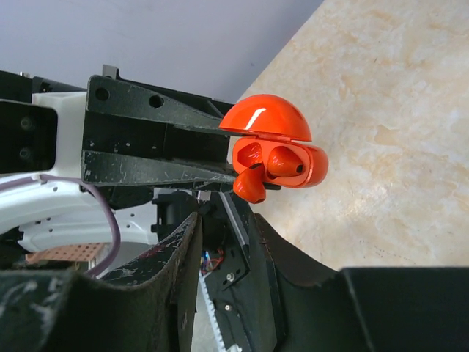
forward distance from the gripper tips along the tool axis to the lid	2.0 cm
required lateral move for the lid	Right
